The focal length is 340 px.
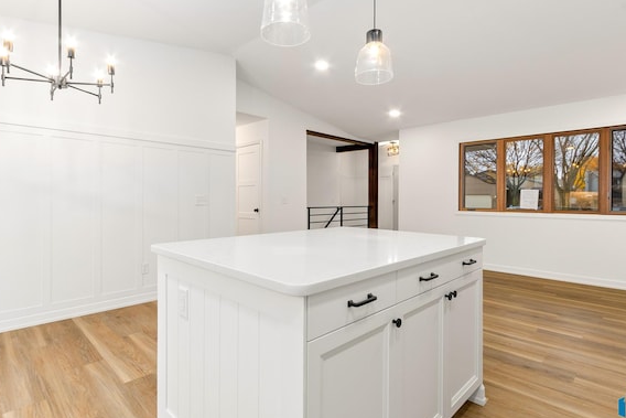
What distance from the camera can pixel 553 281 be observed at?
4.73 m

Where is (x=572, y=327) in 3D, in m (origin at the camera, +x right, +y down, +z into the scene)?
(2.28, 1.04, 3.09)

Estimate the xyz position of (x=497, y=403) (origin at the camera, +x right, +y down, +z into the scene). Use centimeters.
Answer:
(103, 108, 194)

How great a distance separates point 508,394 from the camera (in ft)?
6.66

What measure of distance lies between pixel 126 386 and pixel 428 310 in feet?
5.98

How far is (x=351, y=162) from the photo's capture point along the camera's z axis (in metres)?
9.30

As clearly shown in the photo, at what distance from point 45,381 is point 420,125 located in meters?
5.97

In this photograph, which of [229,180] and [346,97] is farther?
[346,97]

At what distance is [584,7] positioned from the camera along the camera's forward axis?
118 inches

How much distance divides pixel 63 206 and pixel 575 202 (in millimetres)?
6126

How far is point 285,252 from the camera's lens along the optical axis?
4.74ft

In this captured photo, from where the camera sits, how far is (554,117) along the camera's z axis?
4774mm

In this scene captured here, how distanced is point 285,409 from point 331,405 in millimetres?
141

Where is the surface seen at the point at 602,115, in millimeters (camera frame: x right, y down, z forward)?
(3637, -1181, 4428)

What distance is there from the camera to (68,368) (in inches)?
86.7

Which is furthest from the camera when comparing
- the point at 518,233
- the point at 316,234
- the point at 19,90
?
the point at 518,233

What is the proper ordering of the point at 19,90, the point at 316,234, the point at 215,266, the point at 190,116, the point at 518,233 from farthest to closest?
the point at 518,233, the point at 190,116, the point at 19,90, the point at 316,234, the point at 215,266

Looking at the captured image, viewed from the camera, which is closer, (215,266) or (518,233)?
(215,266)

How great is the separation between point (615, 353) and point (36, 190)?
4.90 metres

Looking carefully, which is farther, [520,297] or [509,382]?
[520,297]

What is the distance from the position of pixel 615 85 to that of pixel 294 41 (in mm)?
4320

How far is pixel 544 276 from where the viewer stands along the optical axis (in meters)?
4.91

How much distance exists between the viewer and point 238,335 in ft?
3.64
